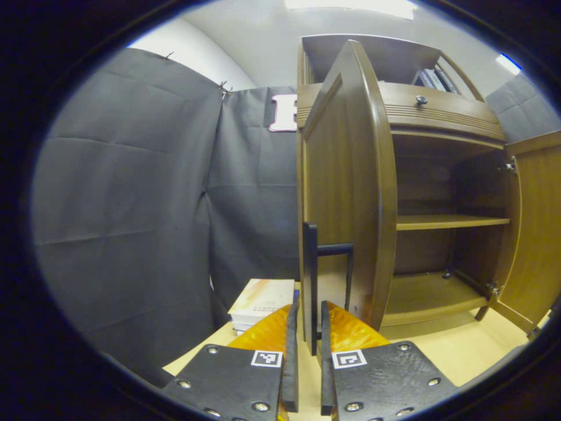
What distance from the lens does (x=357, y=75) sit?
0.09 m

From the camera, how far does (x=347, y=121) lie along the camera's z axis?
4.88 inches

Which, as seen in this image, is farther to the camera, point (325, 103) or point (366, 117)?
point (325, 103)

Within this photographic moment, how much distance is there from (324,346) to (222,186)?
91.3 centimetres

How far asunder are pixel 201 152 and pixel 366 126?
36.49 inches

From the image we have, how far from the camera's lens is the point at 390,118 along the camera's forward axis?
0.813ft

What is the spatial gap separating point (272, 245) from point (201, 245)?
0.36m

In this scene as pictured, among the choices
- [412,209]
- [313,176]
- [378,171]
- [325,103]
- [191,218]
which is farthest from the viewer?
[191,218]

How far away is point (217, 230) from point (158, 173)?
1.418ft

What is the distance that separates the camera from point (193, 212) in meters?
0.83

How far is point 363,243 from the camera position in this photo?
0.356ft

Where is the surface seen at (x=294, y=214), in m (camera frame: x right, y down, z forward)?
(0.064, 0.023, 0.876)

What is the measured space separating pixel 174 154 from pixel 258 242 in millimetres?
628

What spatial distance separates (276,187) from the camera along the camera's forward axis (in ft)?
2.87

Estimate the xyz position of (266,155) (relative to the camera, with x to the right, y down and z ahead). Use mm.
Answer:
(-72, -304, 874)

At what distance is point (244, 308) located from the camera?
1.118ft

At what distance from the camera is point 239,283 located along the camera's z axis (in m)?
0.93

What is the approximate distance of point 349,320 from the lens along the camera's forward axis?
88mm

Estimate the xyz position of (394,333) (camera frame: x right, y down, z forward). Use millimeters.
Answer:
(233, 306, 262)

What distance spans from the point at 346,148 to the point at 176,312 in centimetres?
96.6

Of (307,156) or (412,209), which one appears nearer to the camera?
(307,156)

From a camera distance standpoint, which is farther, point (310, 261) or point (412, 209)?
point (412, 209)

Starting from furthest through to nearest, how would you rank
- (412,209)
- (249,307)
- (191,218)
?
(191,218), (412,209), (249,307)
